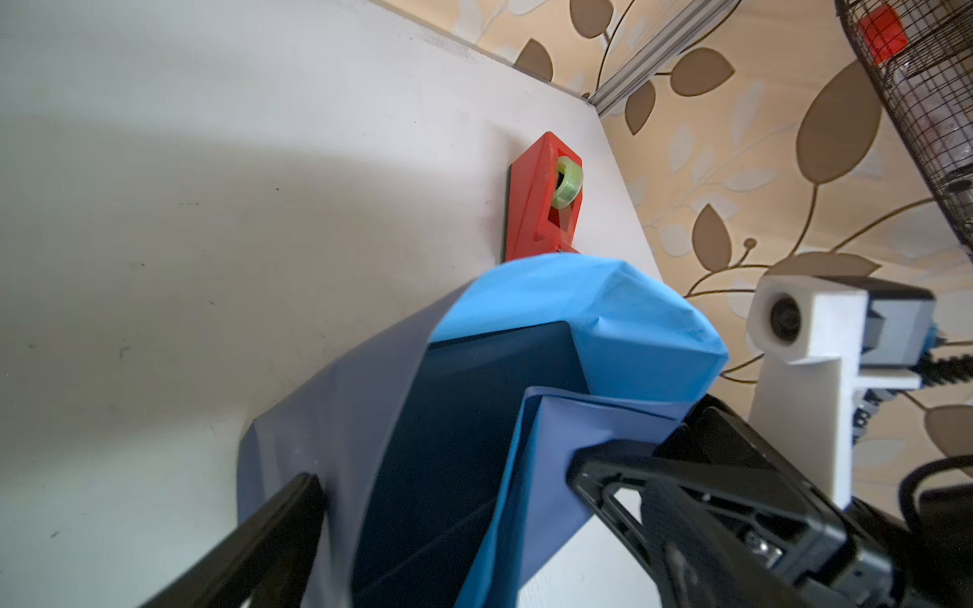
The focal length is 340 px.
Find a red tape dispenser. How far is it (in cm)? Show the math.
Position in the image: (545, 176)
Opposite edges: (507, 195), (581, 200)
Size in pixels = sqrt((581 - 507)**2 + (200 - 195)**2) = 74 px
Real size ~ 8.1 cm
Distance = focal length * real size / size in pixels = 340 * 8.1 / 74 = 37.2 cm
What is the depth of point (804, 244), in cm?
51.9
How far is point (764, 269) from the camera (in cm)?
55.7
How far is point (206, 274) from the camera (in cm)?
19.9
